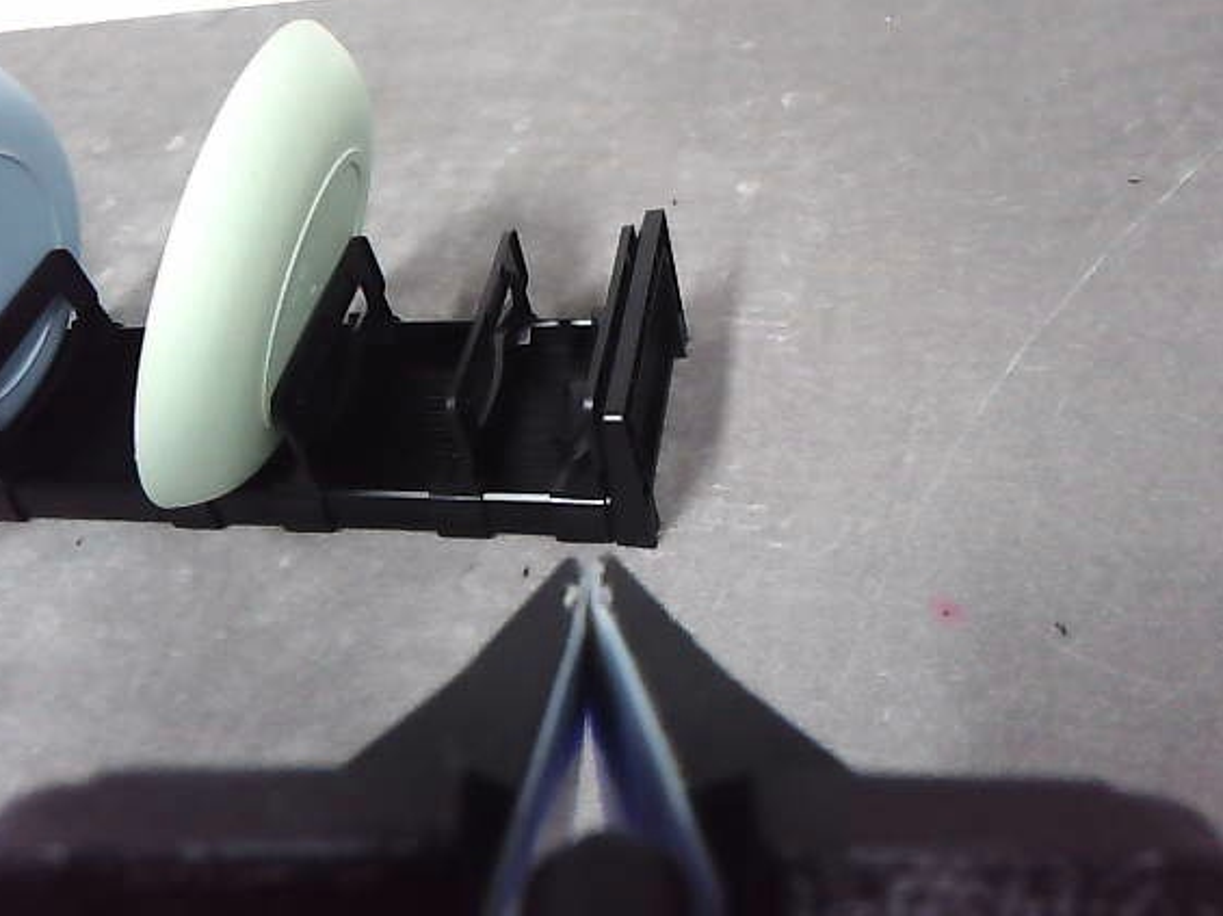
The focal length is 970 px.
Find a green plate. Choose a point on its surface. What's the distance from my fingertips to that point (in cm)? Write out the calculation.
Where the fingertips would meet: pixel (589, 581), depth ≈ 13.4 cm
Green plate: pixel (247, 258), depth ≈ 31.0 cm
Forward = object depth − fingertip depth = 31.0 − 13.4 = 17.6 cm
Right of the fingertips ≈ -10.9 cm
Down from the fingertips ≈ -6.9 cm
Straight-line distance = √(forward² + right² + down²) = √(17.6² + (-10.9)² + (-6.9)²) = 21.8 cm
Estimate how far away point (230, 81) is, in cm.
73.0
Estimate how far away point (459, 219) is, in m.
0.560
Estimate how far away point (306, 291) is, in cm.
37.7
